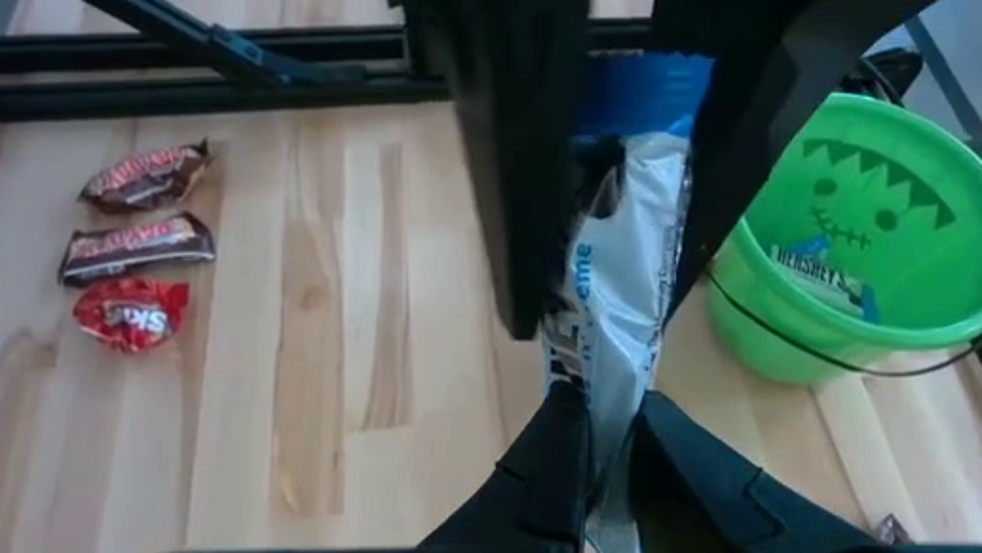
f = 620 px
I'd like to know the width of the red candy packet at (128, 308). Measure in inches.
Around 2.6 in across.
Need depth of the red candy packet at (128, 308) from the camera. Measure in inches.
14.8 in.
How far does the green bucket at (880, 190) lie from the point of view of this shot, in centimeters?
40.2 cm, roughly.
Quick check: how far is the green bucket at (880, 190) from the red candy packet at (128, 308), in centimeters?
Close to 48.0 cm.
